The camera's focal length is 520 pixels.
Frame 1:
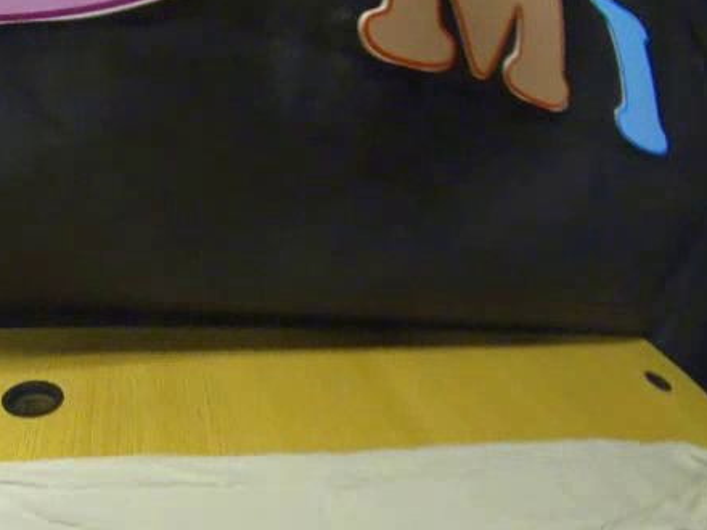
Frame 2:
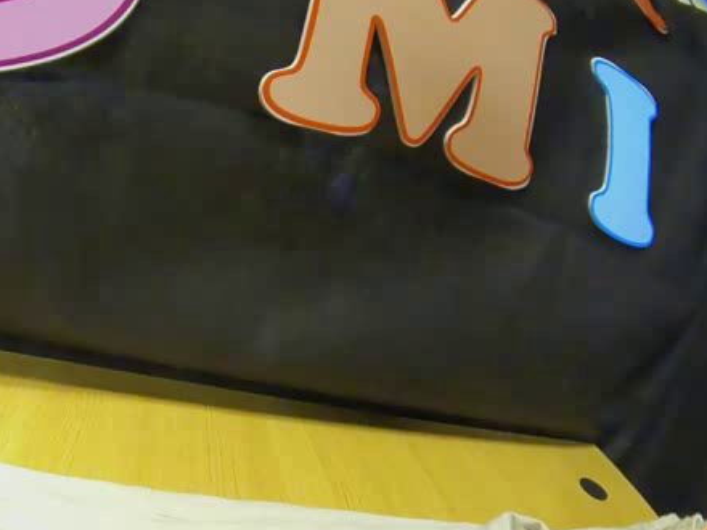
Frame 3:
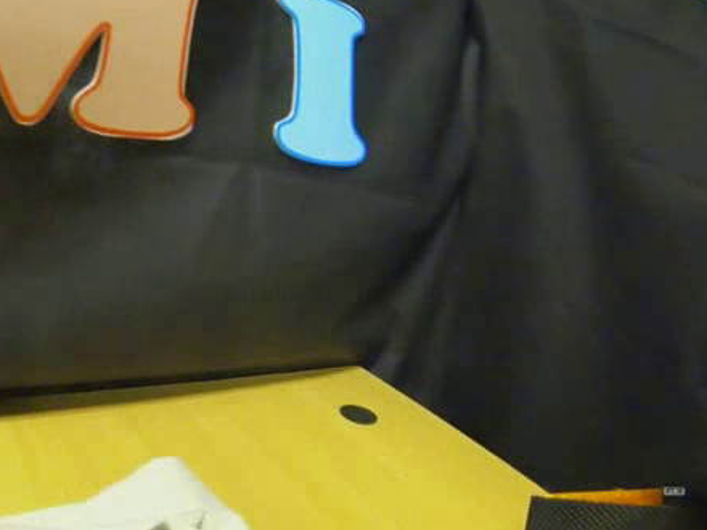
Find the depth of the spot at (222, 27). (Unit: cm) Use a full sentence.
Judging by eye, the spot at (222, 27) is 48.0 centimetres from the camera.
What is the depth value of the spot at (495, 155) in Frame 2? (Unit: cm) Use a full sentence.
The camera sees the spot at (495, 155) in Frame 2 at a depth of 52.0 centimetres.
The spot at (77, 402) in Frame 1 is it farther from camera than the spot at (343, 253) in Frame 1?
no
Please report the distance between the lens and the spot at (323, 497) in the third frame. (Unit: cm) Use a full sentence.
The depth of the spot at (323, 497) in the third frame is 47.9 centimetres.
